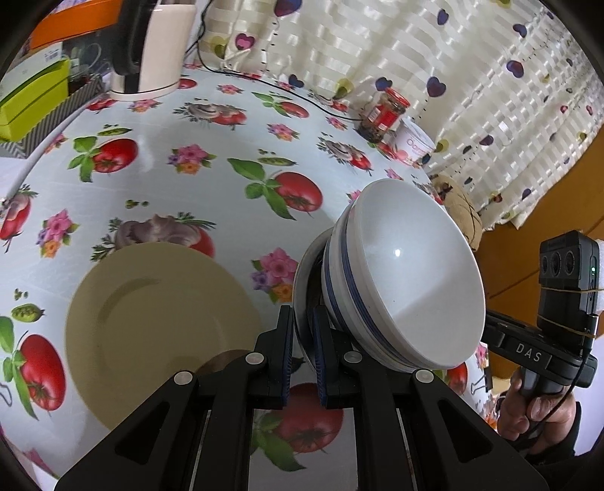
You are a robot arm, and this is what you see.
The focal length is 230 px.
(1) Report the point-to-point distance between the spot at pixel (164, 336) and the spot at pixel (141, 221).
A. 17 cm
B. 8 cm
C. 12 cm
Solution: C
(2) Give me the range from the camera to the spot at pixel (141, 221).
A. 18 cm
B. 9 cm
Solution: A
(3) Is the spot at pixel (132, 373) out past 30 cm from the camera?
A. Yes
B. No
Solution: B
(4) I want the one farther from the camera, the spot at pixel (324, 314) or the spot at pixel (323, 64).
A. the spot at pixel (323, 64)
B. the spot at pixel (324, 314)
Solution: A
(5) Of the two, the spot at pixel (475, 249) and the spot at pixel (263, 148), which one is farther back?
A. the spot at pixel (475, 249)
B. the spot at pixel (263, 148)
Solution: A
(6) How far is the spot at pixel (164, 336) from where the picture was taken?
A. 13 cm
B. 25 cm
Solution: A
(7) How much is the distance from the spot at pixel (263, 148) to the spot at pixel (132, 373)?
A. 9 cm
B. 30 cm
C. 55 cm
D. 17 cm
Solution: B
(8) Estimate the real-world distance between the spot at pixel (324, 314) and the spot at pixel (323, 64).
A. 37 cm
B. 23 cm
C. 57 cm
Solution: C
